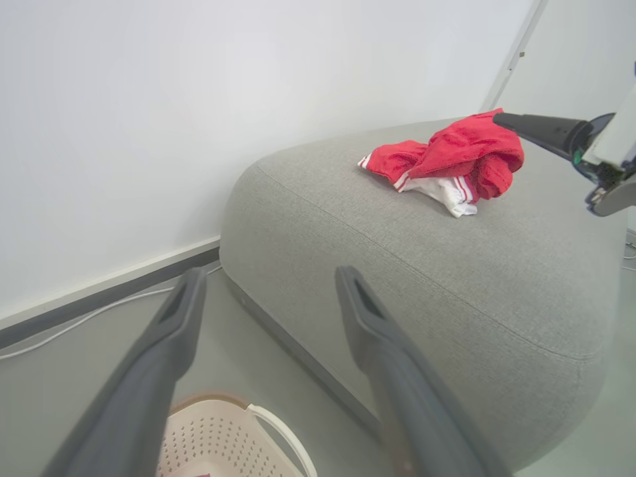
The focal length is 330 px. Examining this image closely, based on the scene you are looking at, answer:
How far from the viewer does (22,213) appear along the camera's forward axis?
1.305ft

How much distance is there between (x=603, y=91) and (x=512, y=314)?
140.1 cm

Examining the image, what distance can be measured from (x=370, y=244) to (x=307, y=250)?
9.0 cm

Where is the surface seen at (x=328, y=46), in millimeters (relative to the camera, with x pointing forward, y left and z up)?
(661, -23, 395)

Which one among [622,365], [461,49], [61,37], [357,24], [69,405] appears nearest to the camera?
[61,37]

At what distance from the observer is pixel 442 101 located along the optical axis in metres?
1.30

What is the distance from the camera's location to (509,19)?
126.8 cm

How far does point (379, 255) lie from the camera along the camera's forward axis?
40.6 centimetres

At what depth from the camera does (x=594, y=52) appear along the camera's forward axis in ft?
4.08

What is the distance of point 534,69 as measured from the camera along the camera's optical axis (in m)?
1.37

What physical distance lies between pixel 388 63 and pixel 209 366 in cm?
83.4

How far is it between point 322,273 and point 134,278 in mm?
421

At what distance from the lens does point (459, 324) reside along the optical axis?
363 mm

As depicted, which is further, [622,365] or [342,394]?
[622,365]

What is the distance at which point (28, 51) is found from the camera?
12.06 inches

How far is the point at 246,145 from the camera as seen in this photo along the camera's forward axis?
2.144 ft

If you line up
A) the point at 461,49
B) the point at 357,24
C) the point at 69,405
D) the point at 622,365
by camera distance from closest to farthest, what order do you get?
1. the point at 69,405
2. the point at 357,24
3. the point at 622,365
4. the point at 461,49

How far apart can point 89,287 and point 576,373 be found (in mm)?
710

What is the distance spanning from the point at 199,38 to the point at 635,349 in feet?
4.04

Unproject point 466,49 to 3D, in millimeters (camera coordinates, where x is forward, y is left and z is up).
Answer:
(1162, -516, 659)

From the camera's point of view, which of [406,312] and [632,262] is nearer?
[406,312]

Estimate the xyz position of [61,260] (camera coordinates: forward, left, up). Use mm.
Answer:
(485, 426, -37)

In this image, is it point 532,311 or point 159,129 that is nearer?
point 532,311
